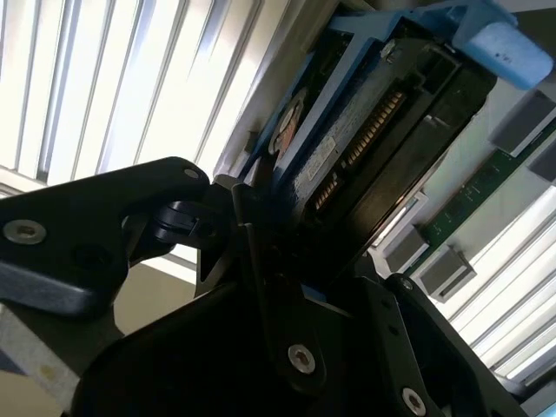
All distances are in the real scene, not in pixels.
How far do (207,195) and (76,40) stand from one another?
17.8 cm

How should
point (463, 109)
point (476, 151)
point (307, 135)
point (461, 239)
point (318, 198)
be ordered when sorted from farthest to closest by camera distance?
point (461, 239), point (476, 151), point (307, 135), point (318, 198), point (463, 109)

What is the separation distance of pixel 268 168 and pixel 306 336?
0.104 m

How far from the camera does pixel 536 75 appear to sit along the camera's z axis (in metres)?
0.080

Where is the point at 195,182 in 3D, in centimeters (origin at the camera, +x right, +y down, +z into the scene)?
(-2.5, -0.9, 10.3)

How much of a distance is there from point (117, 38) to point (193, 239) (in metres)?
0.176

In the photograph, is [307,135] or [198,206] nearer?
[198,206]

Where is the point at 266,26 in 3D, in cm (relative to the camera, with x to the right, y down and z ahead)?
(-0.7, -11.1, 20.5)

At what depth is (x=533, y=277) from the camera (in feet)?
0.934

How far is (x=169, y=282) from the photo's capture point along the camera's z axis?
0.996 ft

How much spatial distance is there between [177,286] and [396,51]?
0.268 meters

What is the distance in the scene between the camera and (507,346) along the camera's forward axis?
323mm

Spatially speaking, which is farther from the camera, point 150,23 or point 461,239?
point 461,239

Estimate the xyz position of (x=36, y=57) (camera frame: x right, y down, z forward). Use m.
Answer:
(-0.155, -0.099, 0.219)

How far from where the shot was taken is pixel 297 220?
0.354 ft

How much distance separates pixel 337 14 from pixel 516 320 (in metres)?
0.302

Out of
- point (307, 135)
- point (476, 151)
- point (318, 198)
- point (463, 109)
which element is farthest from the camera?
point (476, 151)

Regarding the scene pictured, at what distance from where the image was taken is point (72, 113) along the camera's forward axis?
0.770 feet

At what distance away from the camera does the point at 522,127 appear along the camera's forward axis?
20.7 cm

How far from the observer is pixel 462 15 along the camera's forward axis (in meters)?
0.085

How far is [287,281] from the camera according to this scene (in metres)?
0.082

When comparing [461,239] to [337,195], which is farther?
[461,239]
